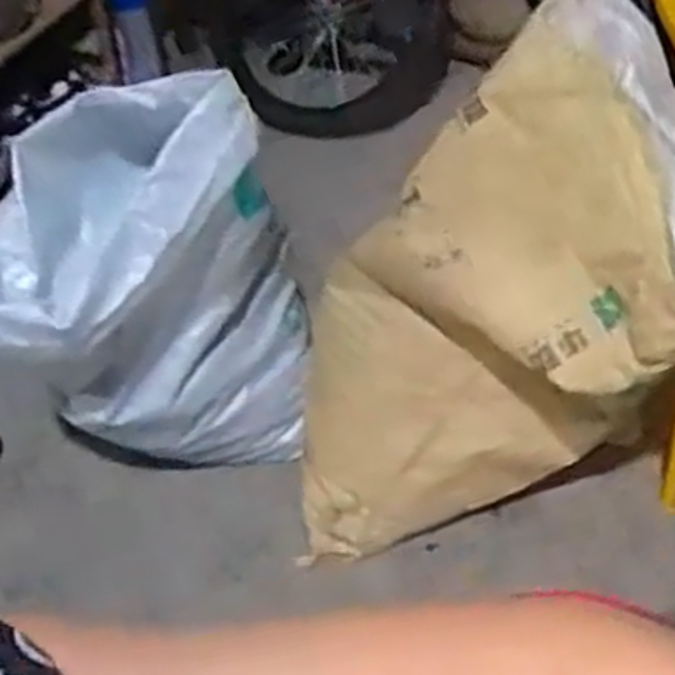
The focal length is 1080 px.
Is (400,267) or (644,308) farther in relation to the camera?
(400,267)

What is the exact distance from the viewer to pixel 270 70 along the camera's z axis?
202.2cm

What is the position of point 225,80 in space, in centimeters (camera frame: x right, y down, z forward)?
(-11.2, -25.6, 110.3)

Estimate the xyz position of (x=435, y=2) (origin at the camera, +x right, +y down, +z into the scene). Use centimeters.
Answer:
(17.6, -59.7, 196.7)

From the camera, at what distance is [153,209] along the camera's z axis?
3.562 ft

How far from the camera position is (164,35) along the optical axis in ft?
6.200

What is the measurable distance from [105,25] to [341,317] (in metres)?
0.807

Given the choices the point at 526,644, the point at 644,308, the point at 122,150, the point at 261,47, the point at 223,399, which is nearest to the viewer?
the point at 526,644

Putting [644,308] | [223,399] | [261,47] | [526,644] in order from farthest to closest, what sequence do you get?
1. [261,47]
2. [223,399]
3. [644,308]
4. [526,644]

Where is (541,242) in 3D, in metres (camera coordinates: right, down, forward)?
(0.217, -0.100, 1.148)

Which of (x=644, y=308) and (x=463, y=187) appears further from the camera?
(x=463, y=187)

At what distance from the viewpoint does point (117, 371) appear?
4.091 ft

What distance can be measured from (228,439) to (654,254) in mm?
587

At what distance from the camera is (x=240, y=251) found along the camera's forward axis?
4.133 feet

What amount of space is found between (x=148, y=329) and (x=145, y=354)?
0.094 feet

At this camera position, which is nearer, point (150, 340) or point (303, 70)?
point (150, 340)

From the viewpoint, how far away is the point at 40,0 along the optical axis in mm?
1591

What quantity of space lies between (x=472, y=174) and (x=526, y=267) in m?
0.114

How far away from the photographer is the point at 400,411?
1.330 meters

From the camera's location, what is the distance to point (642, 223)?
3.526ft

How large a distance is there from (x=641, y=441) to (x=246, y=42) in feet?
3.343

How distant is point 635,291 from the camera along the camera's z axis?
3.454 feet

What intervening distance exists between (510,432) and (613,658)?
0.936 metres
